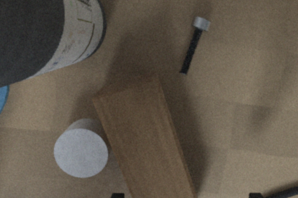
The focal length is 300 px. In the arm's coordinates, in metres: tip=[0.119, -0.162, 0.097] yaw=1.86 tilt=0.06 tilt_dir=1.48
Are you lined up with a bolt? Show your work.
Bolt: pixel (199, 27)
Spot straight below the gripper: (181, 173)
Gap right in the image ≈ 0.008 m
Gap up in the image ≈ 0.099 m
Image right, in the arm's axes = (cos(yaw), sin(yaw)) = (cos(1.86), sin(1.86)) = (-0.285, 0.958)
Image up, in the arm's axes = (-sin(yaw), cos(yaw)) = (-0.958, -0.285)
Move = gap right * image right + gap up * image up = 0.008 * (-0.285, 0.958) + 0.099 * (-0.958, -0.285) = (-0.097, -0.021) m
New position = tip + move = (0.119, -0.162) + (-0.097, -0.021) = (0.022, -0.183) m
Distance to move = sqrt((-0.097)^2 + (-0.021)^2) = 0.099 m
Lined up (within 0.02 m)? 0.099 >= 0.02, so no
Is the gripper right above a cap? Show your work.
Cap: pixel (82, 148)
Spot straight below the gripper: (181, 173)
Gap right in the image ≈ -0.062 m
Gap up in the image ≈ 0.029 m
Image right, in the arm's axes = (cos(yaw), sin(yaw)) = (cos(1.86), sin(1.86)) = (-0.285, 0.958)
Image up, in the arm's axes = (-sin(yaw), cos(yaw)) = (-0.958, -0.285)
Move = gap right * image right + gap up * image up = -0.062 * (-0.285, 0.958) + 0.029 * (-0.958, -0.285) = (-0.010, -0.068) m
New position = tip + move = (0.119, -0.162) + (-0.010, -0.068) = (0.109, -0.230) m
Distance to move = sqrt((-0.010)^2 + (-0.068)^2) = 0.069 m
Lined up (within 0.02 m)? 0.069 >= 0.02, so no
